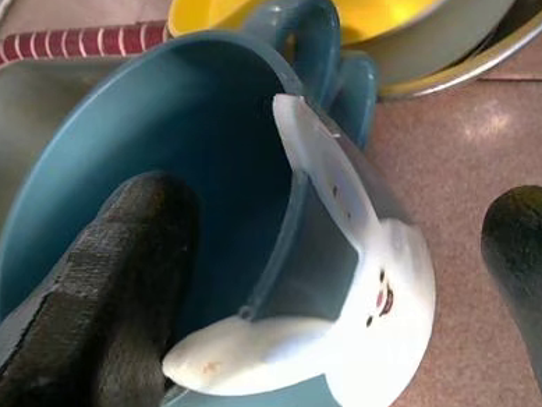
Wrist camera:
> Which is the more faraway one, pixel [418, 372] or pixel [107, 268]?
Probably pixel [418, 372].
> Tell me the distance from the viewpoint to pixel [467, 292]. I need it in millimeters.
Roughly 165 millimetres.
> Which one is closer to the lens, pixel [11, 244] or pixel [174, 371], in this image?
Pixel [174, 371] is in front.
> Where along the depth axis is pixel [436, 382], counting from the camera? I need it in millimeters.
About 160 millimetres.
